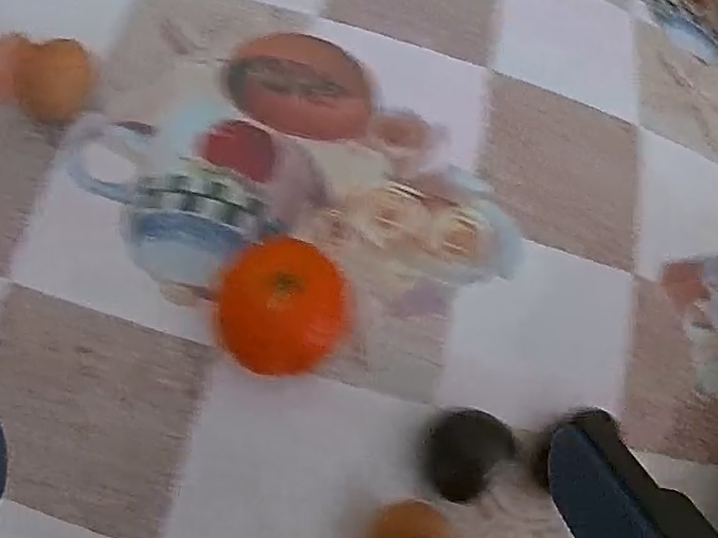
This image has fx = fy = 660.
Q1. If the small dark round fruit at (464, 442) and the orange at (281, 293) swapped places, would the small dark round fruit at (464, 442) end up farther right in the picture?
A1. No

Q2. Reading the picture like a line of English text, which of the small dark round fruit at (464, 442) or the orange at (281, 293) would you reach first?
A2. The orange

